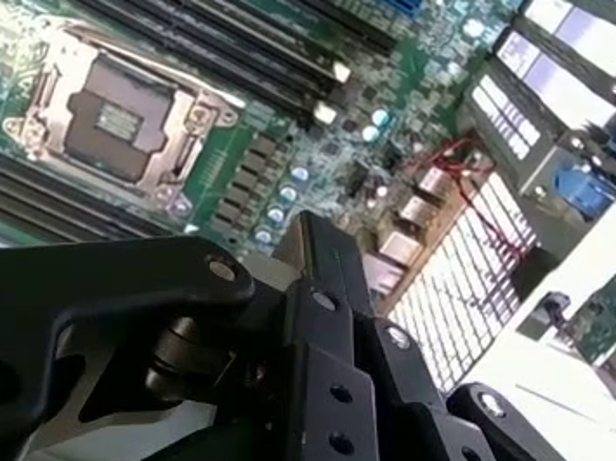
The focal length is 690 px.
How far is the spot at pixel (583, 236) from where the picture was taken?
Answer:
20.8cm
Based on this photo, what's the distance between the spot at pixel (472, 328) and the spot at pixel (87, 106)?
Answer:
21.1cm
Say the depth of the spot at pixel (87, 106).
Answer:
33.7cm
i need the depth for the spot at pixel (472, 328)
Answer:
25.9cm
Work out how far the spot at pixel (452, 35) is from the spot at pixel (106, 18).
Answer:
15.9cm
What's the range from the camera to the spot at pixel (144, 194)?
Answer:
35.9cm
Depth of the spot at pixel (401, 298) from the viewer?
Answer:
34.8cm
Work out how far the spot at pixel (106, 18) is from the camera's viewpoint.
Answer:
31.7cm
